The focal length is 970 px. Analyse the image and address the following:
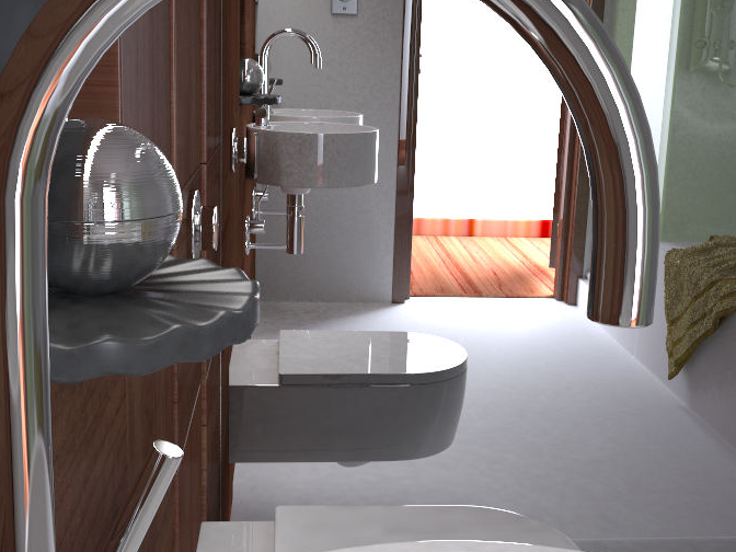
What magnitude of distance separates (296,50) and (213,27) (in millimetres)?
214

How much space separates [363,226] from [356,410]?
0.34 metres

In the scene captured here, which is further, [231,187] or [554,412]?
[554,412]

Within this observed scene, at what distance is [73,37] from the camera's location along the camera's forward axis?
24 centimetres

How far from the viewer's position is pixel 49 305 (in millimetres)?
545

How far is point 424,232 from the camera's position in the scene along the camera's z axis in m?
1.71

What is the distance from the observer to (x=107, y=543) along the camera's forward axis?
1.09 feet

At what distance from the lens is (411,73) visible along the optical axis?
1.65 meters

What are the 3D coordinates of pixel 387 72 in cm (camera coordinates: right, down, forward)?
(3, -35, 164)

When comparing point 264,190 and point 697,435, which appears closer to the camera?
point 264,190

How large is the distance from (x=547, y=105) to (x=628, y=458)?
0.69 m

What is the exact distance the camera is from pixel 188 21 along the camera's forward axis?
1.15 meters

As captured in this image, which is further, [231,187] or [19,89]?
[231,187]

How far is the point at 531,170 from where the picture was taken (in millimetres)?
1703

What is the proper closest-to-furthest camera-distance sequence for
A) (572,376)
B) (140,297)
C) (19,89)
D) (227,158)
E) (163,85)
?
1. (19,89)
2. (140,297)
3. (163,85)
4. (227,158)
5. (572,376)

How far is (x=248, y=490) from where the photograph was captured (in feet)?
5.90

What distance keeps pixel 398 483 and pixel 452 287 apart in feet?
1.27

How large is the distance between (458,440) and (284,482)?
331 millimetres

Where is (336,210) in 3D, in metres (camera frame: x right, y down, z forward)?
(-0.05, -0.11, 1.69)

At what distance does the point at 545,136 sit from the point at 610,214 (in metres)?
1.46

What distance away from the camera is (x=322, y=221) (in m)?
1.69

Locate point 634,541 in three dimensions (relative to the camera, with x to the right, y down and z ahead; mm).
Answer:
(517, 515, 1891)

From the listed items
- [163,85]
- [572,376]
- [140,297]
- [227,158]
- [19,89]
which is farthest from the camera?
[572,376]
